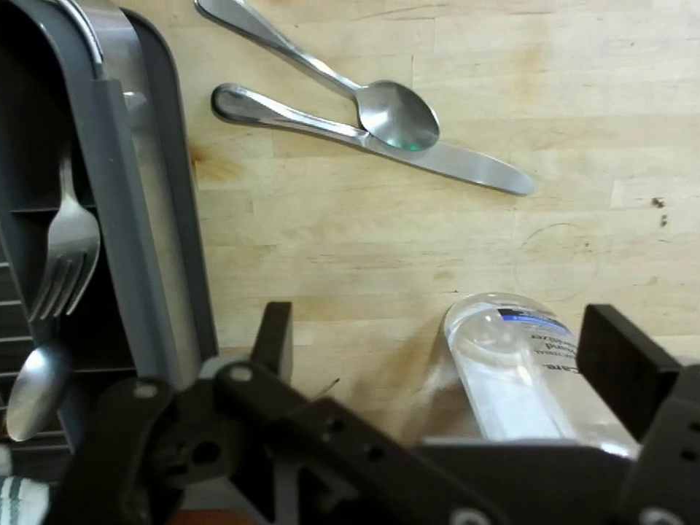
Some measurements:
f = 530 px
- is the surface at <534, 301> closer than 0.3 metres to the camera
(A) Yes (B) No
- (B) No
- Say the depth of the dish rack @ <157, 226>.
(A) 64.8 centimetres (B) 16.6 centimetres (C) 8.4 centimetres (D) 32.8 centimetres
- (D) 32.8 centimetres
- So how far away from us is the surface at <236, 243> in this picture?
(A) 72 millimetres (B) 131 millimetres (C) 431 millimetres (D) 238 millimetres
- (C) 431 millimetres
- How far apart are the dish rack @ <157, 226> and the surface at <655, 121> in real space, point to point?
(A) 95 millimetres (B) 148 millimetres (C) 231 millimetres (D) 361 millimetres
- (D) 361 millimetres
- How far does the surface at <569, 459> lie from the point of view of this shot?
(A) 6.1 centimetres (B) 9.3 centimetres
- (B) 9.3 centimetres
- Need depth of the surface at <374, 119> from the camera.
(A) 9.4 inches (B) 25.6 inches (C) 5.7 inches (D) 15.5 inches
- (D) 15.5 inches
